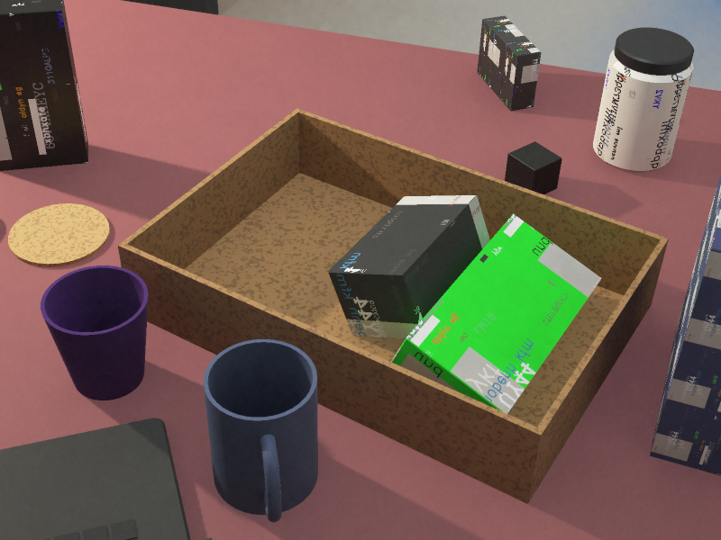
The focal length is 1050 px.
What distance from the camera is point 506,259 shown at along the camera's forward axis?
882 millimetres

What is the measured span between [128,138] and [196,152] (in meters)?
0.081

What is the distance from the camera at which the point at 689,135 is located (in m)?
1.154

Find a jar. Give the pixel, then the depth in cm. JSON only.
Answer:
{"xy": [643, 99], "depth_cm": 103.6}

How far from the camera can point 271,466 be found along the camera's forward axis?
0.682 metres

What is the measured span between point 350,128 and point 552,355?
30.0cm

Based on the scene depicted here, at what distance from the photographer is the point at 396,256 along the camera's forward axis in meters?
0.850

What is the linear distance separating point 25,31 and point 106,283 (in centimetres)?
29.8

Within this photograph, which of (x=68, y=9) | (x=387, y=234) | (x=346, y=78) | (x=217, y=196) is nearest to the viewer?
(x=387, y=234)

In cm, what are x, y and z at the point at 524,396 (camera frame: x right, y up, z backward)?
(13.1, -10.1, -84.3)

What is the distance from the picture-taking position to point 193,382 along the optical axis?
0.852 metres

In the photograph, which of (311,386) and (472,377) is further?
(472,377)

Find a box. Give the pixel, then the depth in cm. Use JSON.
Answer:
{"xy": [508, 63], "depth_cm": 116.4}

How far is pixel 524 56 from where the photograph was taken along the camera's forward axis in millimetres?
1144

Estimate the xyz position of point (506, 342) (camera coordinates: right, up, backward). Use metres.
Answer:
(0.115, -0.057, -0.826)

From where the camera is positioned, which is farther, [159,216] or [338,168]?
[338,168]

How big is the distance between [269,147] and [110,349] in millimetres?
300

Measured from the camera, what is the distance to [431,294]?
852mm

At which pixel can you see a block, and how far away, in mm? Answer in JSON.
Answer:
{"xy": [533, 168], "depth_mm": 1031}

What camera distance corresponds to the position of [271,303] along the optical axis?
3.028 ft

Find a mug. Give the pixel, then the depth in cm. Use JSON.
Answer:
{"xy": [262, 440], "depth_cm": 69.5}
